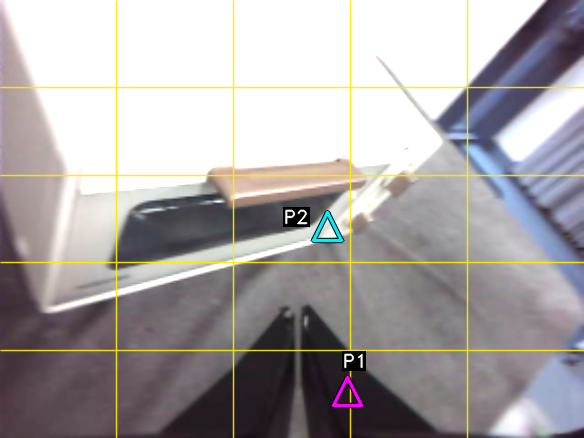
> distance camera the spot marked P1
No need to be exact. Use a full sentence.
The scene depth at the spot marked P1 is 8 cm.
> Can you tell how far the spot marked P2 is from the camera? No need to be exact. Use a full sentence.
The scene depth at the spot marked P2 is 49 cm.
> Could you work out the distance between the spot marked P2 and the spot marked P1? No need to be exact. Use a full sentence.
A string stretched from the spot marked P2 to the spot marked P1 would measure 42 cm.
